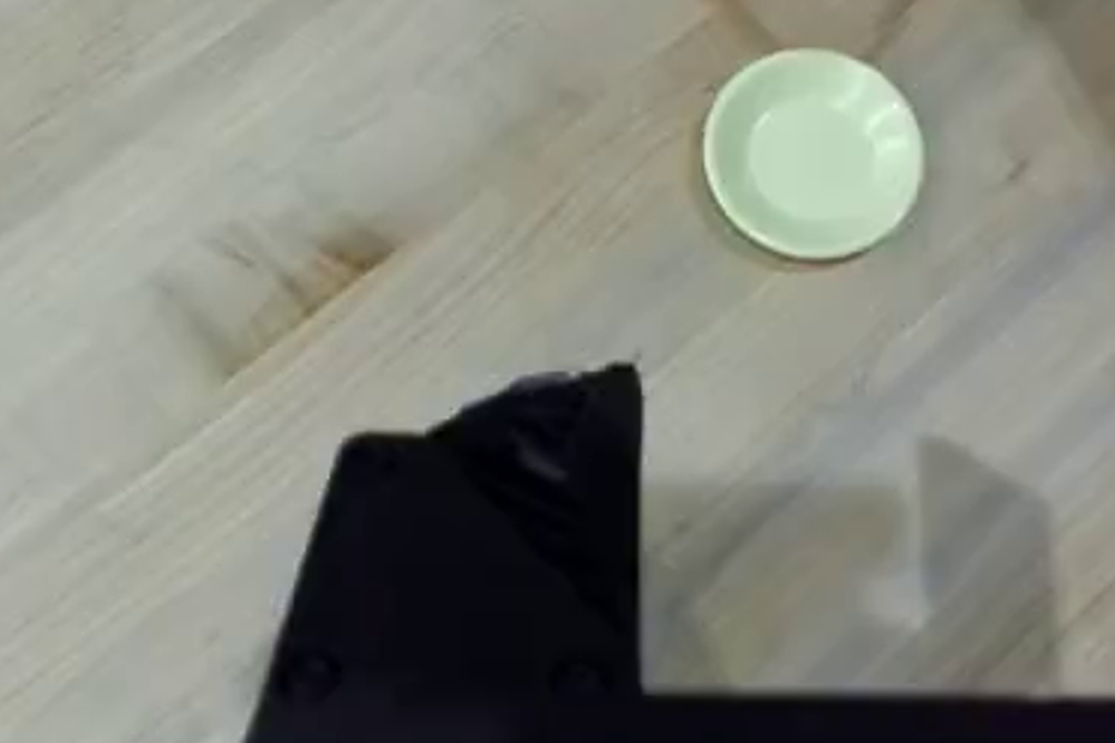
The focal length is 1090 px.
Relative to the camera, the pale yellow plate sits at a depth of 16 in.
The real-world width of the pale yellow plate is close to 3 in.
